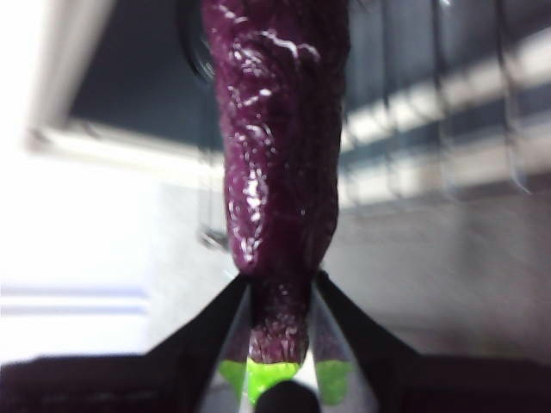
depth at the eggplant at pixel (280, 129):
10 cm
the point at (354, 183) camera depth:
28 cm
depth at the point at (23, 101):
23 cm
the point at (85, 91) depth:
26 cm
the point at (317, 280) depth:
12 cm
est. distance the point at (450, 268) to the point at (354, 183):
9 cm
